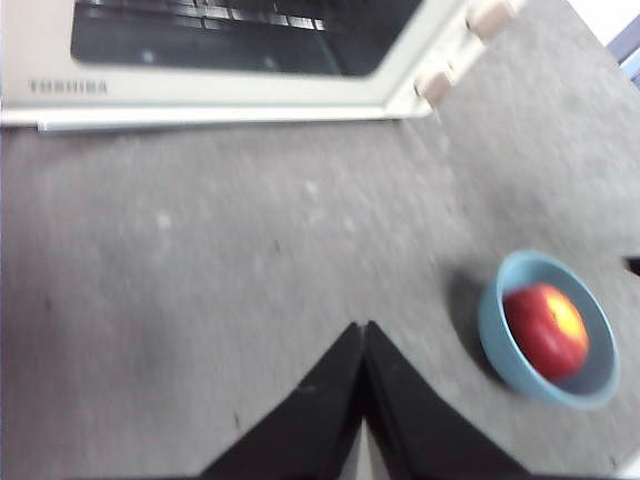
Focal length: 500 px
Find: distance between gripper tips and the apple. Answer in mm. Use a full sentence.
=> The distance separating the apple from the fingertips is 296 millimetres.
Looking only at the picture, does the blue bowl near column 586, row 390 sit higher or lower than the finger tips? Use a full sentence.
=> The blue bowl near column 586, row 390 is lower in the picture.
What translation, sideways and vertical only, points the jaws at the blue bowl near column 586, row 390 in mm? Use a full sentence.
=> In its own frame, the gripper should go toward the blue bowl by 168 millimetres right and 190 millimetres down.
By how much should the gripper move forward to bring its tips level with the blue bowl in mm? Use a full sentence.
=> Projected onto the approach axis, the distance from the fingertips to the blue bowl comes to 209 millimetres.
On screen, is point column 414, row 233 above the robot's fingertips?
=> Yes.
